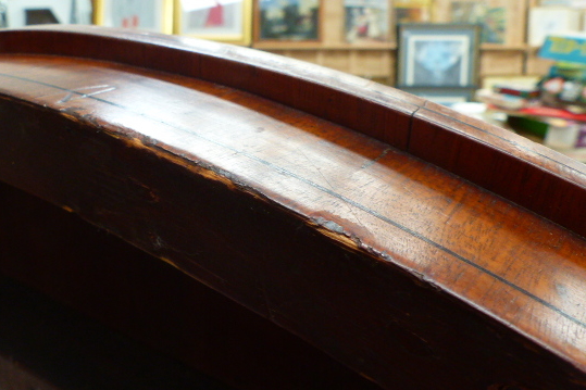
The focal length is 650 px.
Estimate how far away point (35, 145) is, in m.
1.49
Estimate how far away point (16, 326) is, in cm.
168.1
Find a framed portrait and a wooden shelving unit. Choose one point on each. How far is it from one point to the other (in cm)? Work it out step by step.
Framed portrait: at (438, 54), depth ≈ 403.7 cm
Wooden shelving unit: at (443, 0), depth ≈ 424.7 cm
Offset across the image ≈ 41.5 cm
Depth offset = 424.7 − 403.7 = 21.0 cm
Total distance = √(offset across the image² + depth offset²) = √(41.5² + 21.0²) = 46.5 cm
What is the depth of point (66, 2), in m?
3.86
